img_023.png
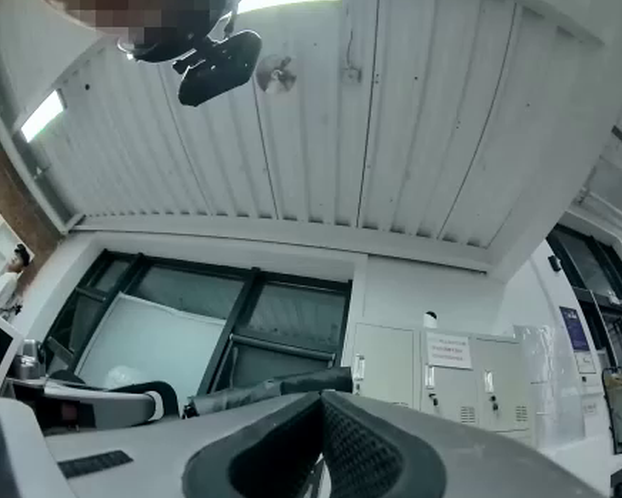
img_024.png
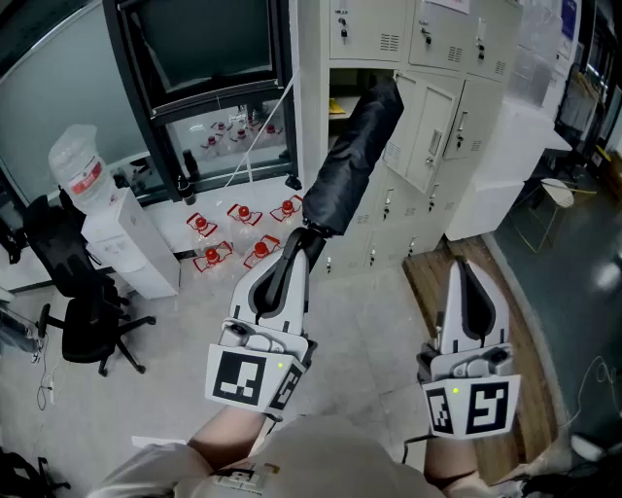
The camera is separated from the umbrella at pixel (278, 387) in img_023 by 0.2m.
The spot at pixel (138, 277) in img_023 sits 2.3m from the camera.
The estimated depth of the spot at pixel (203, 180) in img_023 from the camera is 1.9m.
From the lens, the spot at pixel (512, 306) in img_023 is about 1.3m away.
